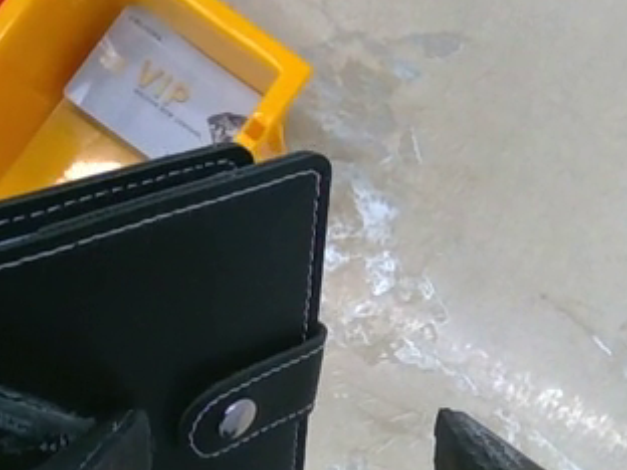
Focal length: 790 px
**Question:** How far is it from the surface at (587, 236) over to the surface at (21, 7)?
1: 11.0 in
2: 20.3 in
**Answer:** 1

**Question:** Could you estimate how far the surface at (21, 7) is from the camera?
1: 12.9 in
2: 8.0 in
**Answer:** 1

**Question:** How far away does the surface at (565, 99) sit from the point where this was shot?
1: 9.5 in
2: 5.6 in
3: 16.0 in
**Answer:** 3

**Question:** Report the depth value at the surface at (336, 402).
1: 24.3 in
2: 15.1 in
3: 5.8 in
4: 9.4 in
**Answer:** 2

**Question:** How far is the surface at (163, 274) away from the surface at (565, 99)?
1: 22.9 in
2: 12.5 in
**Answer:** 2

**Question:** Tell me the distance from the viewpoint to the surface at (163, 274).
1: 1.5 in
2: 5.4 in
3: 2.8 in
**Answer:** 2

